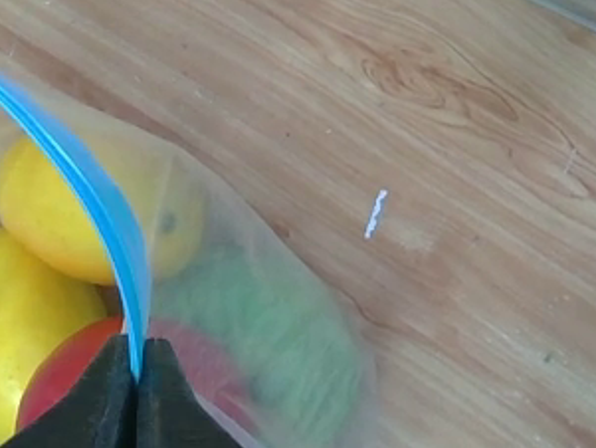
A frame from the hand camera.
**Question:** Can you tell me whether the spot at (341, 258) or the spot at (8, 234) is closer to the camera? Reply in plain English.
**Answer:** The spot at (8, 234) is the nearer one.

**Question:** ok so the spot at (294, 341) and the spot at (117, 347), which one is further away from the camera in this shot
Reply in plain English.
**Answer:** That's the spot at (294, 341).

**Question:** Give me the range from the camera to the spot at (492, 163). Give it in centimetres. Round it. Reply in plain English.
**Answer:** Somewhere near 41 centimetres.

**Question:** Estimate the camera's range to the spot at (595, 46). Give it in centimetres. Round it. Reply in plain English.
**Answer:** 43 centimetres from the camera.

